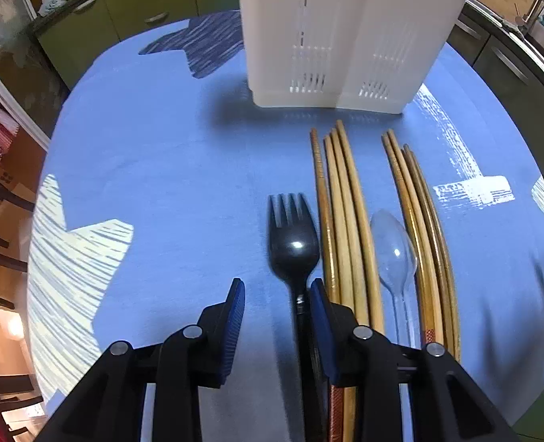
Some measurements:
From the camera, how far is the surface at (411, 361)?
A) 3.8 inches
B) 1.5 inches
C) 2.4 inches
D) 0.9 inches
C

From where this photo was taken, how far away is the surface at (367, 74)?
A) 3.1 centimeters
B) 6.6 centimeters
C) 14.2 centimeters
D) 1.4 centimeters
C

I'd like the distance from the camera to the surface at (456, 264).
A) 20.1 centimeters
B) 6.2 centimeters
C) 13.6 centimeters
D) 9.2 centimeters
C

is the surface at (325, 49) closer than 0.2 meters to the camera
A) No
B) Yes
B

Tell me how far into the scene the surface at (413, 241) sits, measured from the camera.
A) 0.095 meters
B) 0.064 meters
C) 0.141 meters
C

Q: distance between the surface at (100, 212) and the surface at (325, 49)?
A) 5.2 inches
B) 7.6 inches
B

